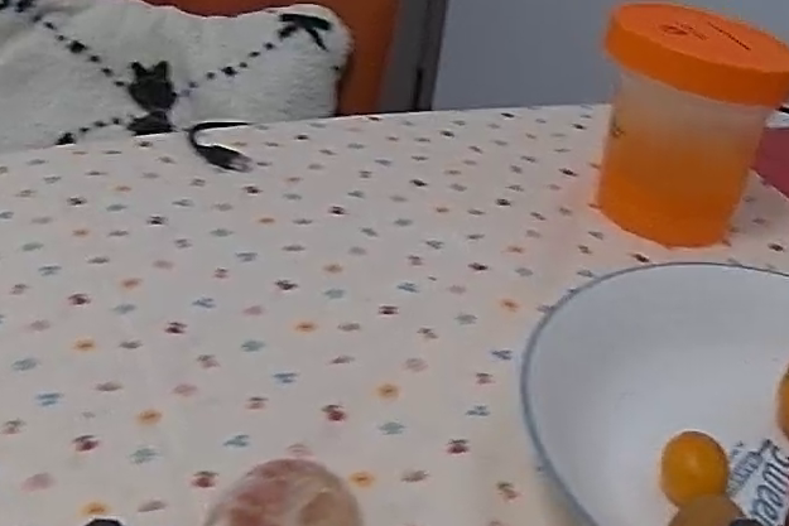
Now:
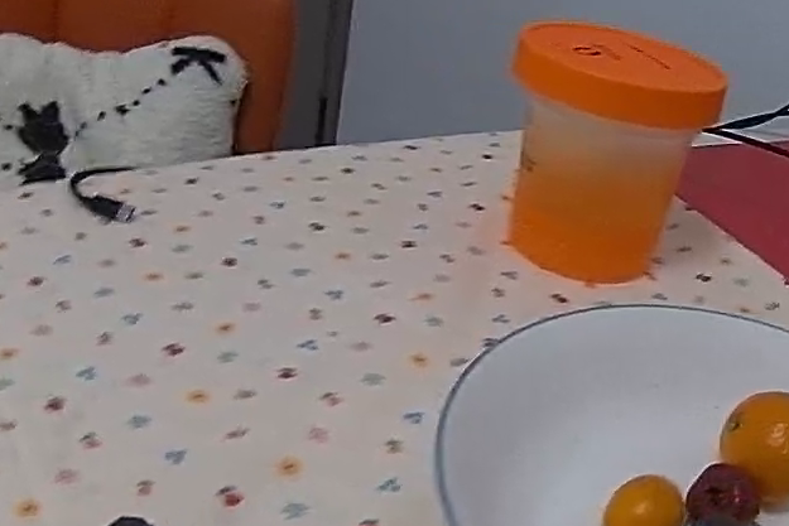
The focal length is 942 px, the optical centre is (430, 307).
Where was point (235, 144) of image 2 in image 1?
[338, 107]
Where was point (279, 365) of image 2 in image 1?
[381, 303]
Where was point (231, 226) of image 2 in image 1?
[339, 179]
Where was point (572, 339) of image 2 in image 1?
[649, 292]
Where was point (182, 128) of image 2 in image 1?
[287, 90]
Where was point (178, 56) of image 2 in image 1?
[285, 22]
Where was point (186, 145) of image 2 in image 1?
[291, 107]
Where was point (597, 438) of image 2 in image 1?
[667, 380]
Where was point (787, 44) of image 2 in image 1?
out of view
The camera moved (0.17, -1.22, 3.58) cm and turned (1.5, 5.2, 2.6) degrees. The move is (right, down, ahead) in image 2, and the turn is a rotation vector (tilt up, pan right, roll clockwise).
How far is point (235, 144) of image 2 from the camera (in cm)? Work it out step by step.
Match in image 1: (338, 107)
Lens distortion: small
Corrected for the turn = (338, 107) rotated by (-1.5, -5.2, -2.6) degrees = (243, 136)
Disparity in x = 243 − 235 = 8 px, too small to triangulate
Estimated depth ≈ 82.3 cm
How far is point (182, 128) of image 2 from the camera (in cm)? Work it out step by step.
Match in image 1: (287, 90)
Lens distortion: too large to triangulate
Estimated depth ≈ 76.9 cm
